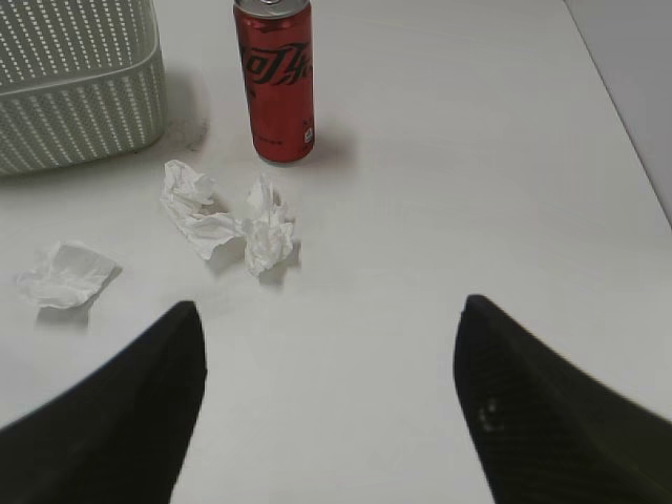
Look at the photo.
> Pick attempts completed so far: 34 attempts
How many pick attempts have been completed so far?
34 attempts
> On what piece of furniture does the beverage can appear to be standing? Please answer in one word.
Table
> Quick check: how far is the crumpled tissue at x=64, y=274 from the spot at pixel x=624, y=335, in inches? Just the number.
16.4
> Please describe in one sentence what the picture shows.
A red beverage can, a grey basket and several crumpled white tissues rest on a pale surface, with two dark gripper fingers in the foreground.
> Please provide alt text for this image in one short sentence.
Dark gripper fingers before a red can, crumpled tissues and a grey basket on a pale surface.
